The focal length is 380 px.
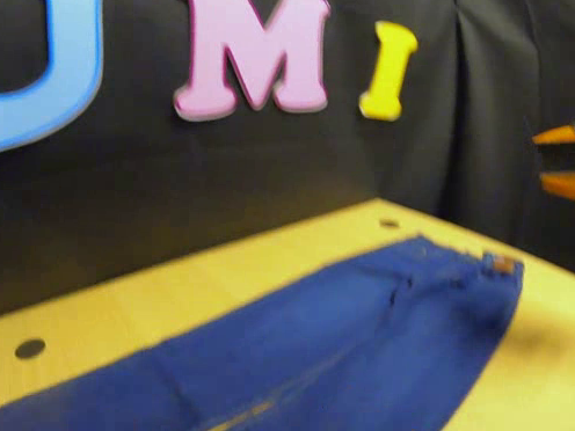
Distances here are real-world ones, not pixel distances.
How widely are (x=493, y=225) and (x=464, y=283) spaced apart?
0.485 metres

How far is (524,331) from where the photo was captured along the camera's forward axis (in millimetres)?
486

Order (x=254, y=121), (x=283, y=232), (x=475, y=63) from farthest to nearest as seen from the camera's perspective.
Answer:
1. (x=475, y=63)
2. (x=283, y=232)
3. (x=254, y=121)

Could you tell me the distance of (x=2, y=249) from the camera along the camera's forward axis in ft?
1.455

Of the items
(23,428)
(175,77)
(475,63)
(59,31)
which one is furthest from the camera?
(475,63)

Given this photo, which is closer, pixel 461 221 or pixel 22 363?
pixel 22 363

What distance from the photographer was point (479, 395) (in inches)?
14.37

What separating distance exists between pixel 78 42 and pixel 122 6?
9.1cm

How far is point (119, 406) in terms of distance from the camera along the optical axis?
338 millimetres

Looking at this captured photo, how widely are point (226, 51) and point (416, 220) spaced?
65.3 centimetres

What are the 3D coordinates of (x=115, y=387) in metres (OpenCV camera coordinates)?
(-0.205, 0.232, 0.366)

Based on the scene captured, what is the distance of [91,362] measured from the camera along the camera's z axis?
0.415 meters

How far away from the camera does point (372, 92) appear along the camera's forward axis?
79.6cm

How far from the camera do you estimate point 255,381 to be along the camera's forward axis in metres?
0.397

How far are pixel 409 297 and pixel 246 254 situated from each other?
0.335 metres

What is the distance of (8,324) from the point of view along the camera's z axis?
47.2 cm

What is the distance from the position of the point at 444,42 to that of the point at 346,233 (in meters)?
0.719

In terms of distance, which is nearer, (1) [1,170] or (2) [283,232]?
(1) [1,170]

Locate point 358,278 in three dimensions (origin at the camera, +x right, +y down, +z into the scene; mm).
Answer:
(127, 121, 634)

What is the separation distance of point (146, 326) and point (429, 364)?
41.5 cm

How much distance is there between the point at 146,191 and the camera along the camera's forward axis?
22.30 inches

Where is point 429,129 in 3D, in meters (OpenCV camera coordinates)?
(0.399, -0.284, 0.966)

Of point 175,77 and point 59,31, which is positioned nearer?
point 59,31
